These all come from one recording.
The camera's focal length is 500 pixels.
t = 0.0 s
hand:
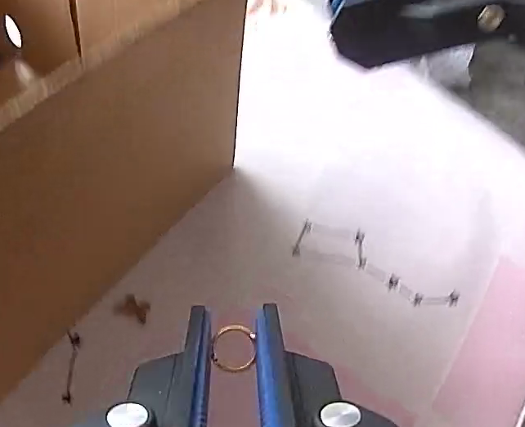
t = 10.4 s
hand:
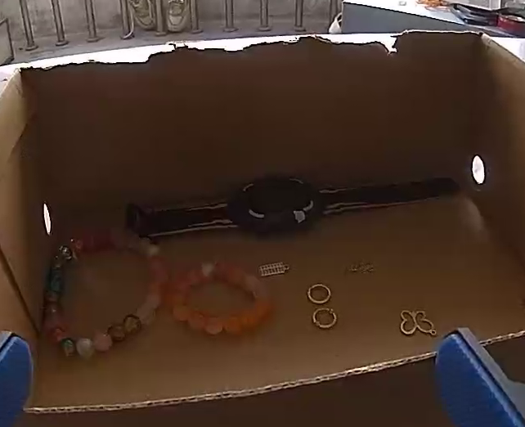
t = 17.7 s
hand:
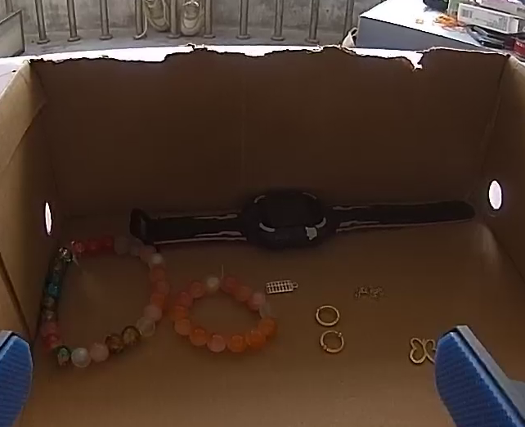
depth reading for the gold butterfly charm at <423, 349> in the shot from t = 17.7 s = 25.1 cm
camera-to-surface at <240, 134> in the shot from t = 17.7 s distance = 29.4 cm
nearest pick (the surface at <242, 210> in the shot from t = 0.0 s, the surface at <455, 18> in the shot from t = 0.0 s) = the surface at <455, 18> in the shot from t = 0.0 s
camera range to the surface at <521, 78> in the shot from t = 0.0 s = 129.4 cm
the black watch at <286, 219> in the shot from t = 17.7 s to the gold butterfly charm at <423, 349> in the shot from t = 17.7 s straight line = 11.3 cm
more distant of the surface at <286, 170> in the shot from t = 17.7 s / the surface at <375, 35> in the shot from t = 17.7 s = the surface at <375, 35> in the shot from t = 17.7 s
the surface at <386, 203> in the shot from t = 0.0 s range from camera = 25.2 cm
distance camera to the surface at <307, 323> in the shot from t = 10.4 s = 26.4 cm
